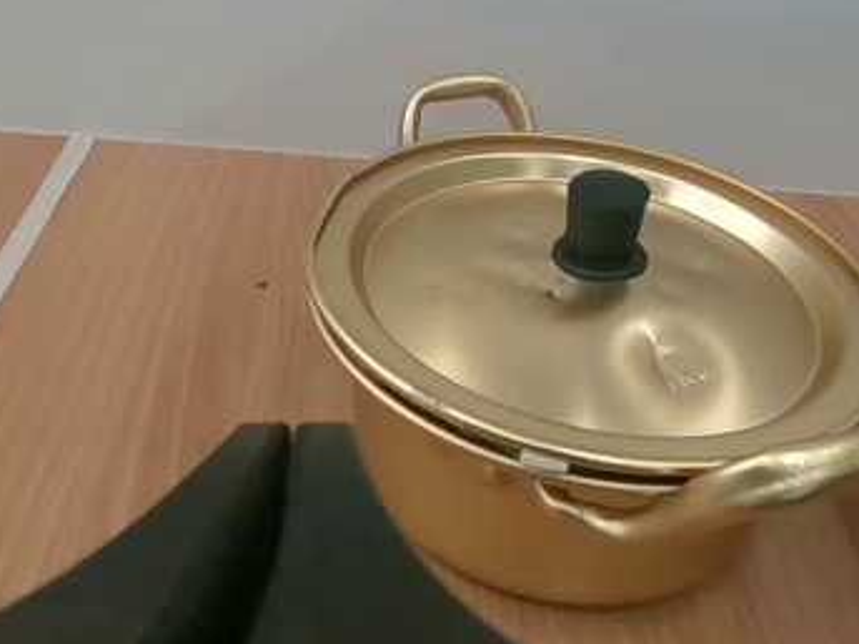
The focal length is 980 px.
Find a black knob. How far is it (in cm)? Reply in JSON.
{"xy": [602, 229], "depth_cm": 27.3}
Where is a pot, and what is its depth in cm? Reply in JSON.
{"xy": [612, 429], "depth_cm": 23.3}
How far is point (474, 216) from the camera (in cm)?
31.5
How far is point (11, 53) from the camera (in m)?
0.47
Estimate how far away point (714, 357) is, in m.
0.26
